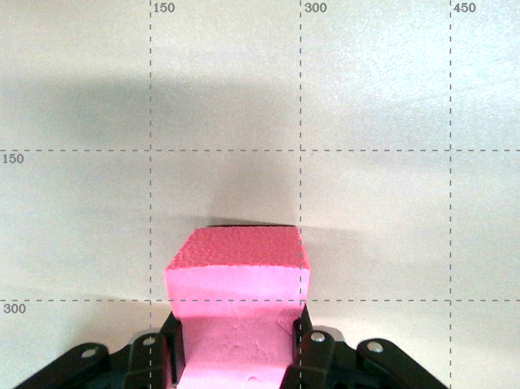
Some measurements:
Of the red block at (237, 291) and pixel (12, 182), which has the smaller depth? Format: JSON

{"answer": "red block at (237, 291)"}

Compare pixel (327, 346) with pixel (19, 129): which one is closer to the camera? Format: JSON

{"answer": "pixel (327, 346)"}

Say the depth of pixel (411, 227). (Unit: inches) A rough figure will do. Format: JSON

{"answer_in": 7}

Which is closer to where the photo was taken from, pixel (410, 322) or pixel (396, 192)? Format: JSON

{"answer": "pixel (396, 192)"}

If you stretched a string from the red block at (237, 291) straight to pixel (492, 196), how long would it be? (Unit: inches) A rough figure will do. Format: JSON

{"answer_in": 6}

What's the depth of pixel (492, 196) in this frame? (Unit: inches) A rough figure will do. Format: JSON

{"answer_in": 7}

